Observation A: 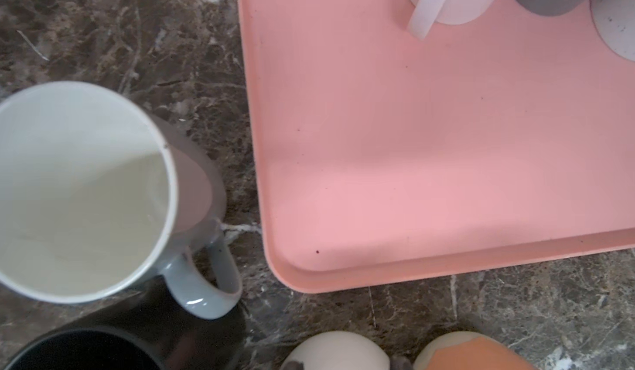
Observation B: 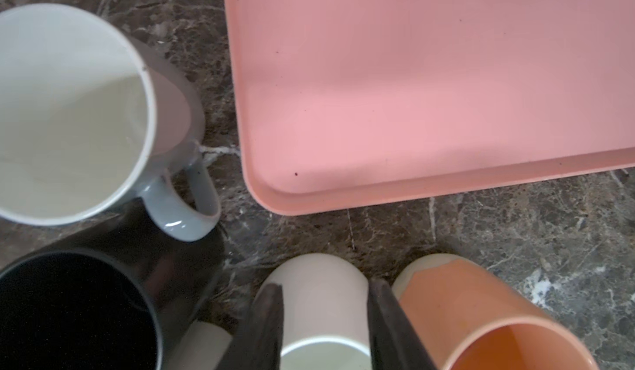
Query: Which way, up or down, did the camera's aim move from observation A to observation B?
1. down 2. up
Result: 1
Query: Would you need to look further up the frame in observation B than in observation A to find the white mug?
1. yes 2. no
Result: 1
